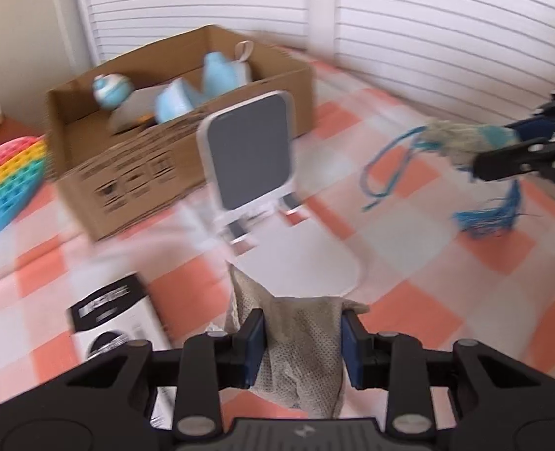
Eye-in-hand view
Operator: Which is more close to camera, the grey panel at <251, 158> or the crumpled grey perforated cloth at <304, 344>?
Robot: the crumpled grey perforated cloth
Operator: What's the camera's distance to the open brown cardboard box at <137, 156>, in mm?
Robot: approximately 270 mm
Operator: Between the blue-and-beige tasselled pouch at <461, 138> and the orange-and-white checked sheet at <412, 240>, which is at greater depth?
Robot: the orange-and-white checked sheet
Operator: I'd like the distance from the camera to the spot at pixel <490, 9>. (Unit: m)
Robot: approximately 0.34 m
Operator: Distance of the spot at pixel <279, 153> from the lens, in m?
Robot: approximately 0.25 m
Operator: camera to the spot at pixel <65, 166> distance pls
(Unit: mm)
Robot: approximately 318 mm
